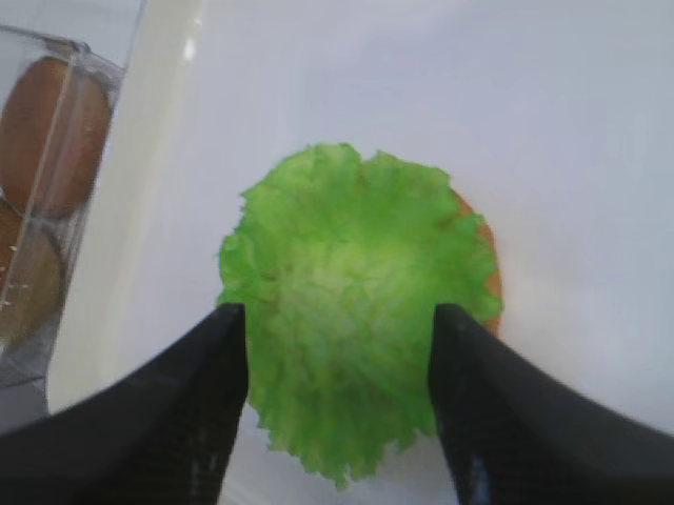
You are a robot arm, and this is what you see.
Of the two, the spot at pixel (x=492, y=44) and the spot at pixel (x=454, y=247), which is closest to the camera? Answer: spot at pixel (x=454, y=247)
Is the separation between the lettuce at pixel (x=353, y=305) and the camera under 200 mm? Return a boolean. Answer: True
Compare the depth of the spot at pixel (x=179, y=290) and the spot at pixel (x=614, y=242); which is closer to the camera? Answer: spot at pixel (x=614, y=242)
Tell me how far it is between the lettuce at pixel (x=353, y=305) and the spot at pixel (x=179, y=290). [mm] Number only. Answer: 136
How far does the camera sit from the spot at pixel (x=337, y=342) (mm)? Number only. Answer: 154
